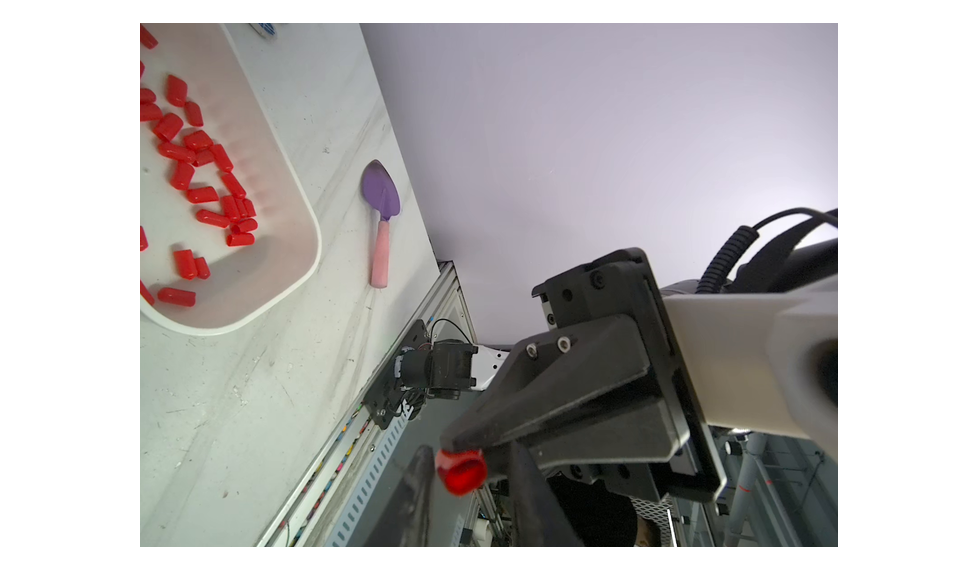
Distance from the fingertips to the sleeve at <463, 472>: 0.5 cm.
